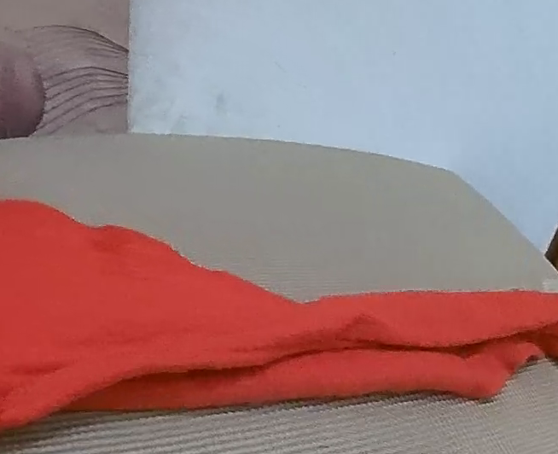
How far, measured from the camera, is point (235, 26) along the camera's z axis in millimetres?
411

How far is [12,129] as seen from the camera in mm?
387

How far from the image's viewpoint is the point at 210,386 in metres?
0.189

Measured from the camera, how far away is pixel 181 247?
284 millimetres

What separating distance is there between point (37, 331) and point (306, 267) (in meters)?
0.155

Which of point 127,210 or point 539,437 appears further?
point 127,210

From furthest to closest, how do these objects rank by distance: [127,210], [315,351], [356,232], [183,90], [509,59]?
1. [509,59]
2. [183,90]
3. [356,232]
4. [127,210]
5. [315,351]

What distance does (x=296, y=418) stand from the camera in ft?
0.655

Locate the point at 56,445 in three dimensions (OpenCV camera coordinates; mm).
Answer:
(-76, 75, 159)

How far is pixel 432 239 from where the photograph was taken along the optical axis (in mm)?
378

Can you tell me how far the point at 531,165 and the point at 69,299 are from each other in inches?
22.01

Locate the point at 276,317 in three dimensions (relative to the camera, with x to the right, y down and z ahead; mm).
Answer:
(-1, 37, 216)

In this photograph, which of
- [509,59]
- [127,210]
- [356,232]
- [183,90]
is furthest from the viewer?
[509,59]

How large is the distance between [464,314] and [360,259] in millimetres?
81

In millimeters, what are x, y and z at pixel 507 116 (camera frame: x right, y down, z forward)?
(257, -135, 539)

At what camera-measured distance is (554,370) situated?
0.286 m

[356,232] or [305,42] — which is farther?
[305,42]

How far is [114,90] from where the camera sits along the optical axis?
403 mm

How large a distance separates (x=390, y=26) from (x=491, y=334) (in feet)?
0.992

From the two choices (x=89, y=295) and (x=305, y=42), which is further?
(x=305, y=42)

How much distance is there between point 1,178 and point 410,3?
0.377 m

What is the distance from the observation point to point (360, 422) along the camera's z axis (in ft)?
0.678

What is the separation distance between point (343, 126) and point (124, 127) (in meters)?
0.198
